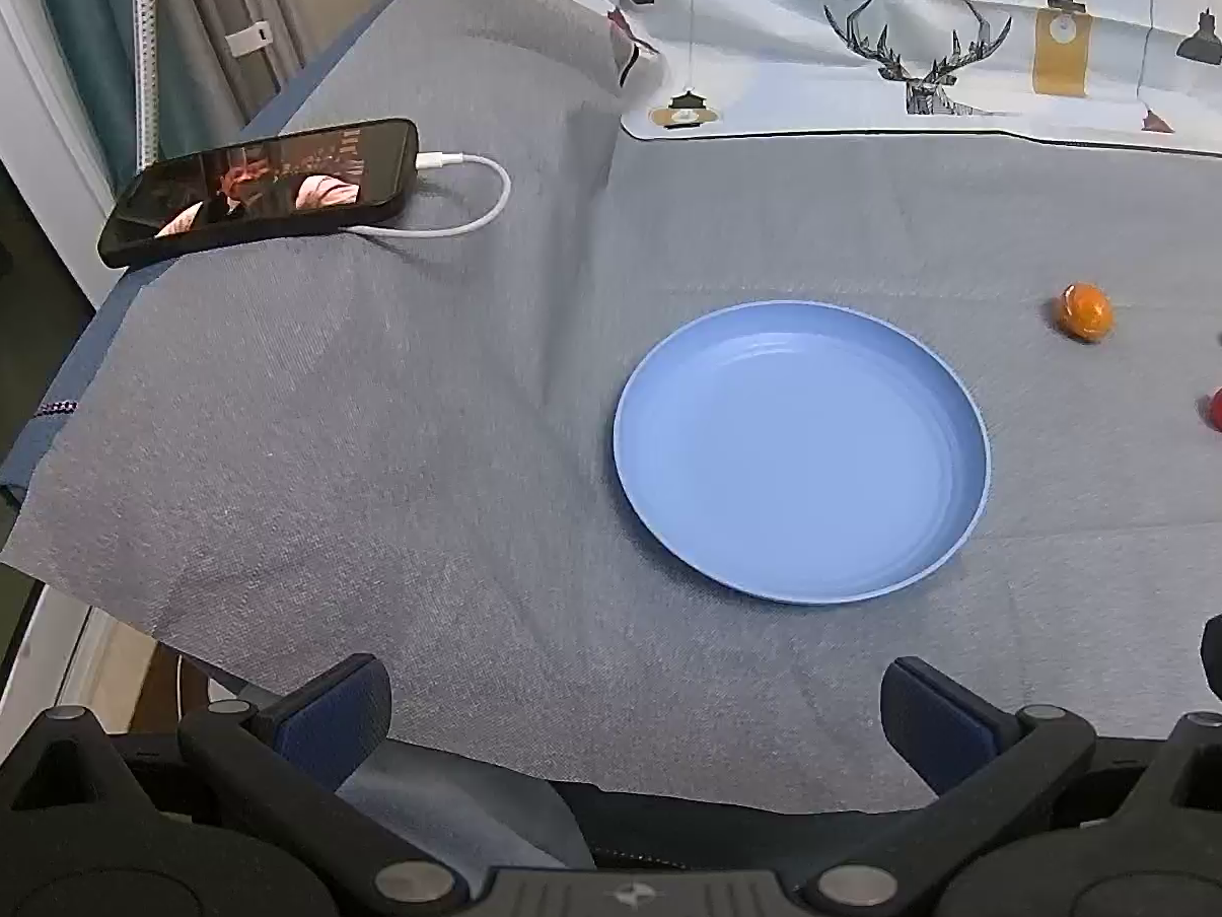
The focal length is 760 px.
**Question:** In this picture, how far from the camera is the blue plate?
A: 719 mm
B: 230 mm
C: 130 mm
D: 406 mm
**Answer:** D

**Question:** need width of the blue plate
A: 341 mm
B: 986 mm
C: 580 mm
D: 201 mm
**Answer:** D

**Question:** What depth would a depth sensor at the camera report for the phone?
A: 584 mm
B: 313 mm
**Answer:** B

**Question:** Which sits in front relative to the camera, the orange fruit at (1081, 307) or the grey cloth at (320, 449)?
A: the orange fruit
B: the grey cloth
**Answer:** B

